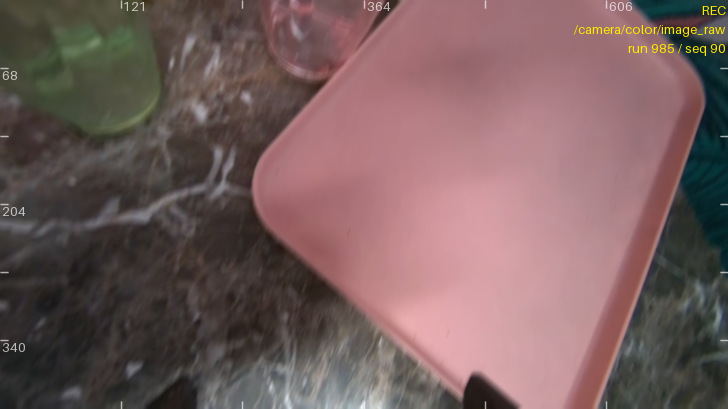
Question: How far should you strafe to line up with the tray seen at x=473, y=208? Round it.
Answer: 0.11 m right

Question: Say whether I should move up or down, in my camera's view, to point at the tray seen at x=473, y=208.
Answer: up

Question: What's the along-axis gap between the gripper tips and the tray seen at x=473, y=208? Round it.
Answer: 0.13 m

